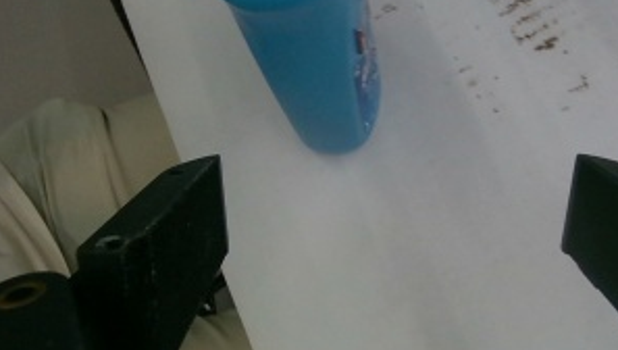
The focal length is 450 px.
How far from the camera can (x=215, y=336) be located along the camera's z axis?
15.73 inches

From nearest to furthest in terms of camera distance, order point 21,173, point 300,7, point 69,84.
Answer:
point 300,7 → point 21,173 → point 69,84

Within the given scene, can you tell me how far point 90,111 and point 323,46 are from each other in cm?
36.1

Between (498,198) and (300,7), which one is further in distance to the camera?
(498,198)

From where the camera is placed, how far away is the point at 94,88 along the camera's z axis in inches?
40.45

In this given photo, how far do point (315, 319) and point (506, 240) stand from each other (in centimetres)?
11.5

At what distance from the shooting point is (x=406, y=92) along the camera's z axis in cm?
27.3

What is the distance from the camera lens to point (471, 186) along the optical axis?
25.3cm

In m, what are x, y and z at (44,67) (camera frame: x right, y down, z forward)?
(-0.590, -0.242, 1.061)

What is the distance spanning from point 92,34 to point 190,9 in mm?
874

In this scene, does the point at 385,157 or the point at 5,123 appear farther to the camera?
the point at 5,123

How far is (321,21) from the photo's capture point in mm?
141

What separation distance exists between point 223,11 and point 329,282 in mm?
192

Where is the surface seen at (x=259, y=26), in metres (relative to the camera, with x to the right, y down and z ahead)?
(-0.015, -0.046, 0.141)

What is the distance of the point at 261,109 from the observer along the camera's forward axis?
288mm

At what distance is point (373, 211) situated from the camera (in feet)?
0.853

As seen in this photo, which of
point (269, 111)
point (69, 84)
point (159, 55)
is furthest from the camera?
point (69, 84)

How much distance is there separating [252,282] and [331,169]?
79 millimetres

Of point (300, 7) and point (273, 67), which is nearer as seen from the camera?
point (300, 7)

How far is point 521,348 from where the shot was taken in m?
0.230

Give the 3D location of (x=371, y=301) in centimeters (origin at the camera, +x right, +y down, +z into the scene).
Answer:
(3.5, 6.9, 24.9)

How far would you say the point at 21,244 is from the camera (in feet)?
1.273

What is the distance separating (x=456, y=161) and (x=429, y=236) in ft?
0.153
